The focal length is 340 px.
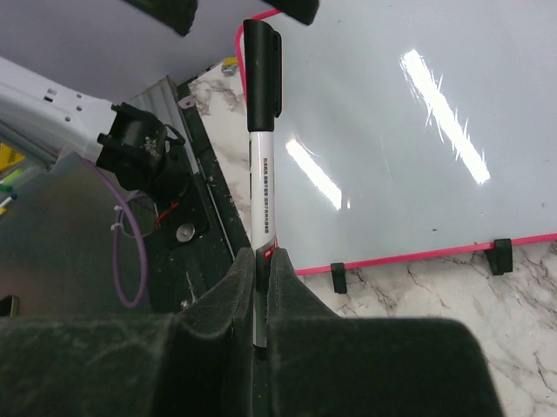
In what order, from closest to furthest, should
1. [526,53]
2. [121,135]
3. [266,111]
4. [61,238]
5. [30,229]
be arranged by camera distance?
[266,111] < [526,53] < [121,135] < [61,238] < [30,229]

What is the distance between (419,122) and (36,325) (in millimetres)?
341

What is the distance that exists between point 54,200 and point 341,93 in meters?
0.576

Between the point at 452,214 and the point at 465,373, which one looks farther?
the point at 452,214

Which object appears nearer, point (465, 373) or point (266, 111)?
point (465, 373)

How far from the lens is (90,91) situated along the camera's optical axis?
2.146 ft

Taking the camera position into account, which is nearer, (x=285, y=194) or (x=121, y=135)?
(x=285, y=194)

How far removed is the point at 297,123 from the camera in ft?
1.159

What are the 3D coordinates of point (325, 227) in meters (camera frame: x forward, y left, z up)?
(0.352, -0.045, -0.017)

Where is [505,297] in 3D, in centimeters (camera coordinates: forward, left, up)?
(31.4, -20.9, -8.1)

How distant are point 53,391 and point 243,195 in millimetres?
453

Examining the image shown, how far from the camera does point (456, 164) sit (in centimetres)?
31.6

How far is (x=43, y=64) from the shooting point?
58.9cm

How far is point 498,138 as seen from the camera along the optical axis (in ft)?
1.005

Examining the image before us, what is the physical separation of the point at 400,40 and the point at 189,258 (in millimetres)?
358

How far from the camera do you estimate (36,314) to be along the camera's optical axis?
51.6 centimetres

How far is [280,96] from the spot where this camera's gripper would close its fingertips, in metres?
0.067

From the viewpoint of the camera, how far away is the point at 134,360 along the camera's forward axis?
1.27 inches

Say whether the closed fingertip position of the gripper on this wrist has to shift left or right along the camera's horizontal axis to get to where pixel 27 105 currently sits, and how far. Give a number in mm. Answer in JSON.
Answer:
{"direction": "left", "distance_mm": 260}

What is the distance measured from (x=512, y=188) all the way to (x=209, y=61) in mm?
599

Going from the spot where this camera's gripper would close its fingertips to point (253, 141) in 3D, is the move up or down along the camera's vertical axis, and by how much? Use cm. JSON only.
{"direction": "up", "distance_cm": 4.7}

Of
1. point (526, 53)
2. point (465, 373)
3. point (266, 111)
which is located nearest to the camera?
point (465, 373)

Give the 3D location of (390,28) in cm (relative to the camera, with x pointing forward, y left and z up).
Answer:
(32.5, -10.5, 17.5)

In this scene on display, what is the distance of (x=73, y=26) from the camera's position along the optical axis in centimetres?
56.4

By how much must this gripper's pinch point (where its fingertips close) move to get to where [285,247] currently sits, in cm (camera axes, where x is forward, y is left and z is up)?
(21.4, -1.0, -1.9)

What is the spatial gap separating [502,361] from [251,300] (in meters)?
0.306

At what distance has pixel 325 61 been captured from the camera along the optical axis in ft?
1.123
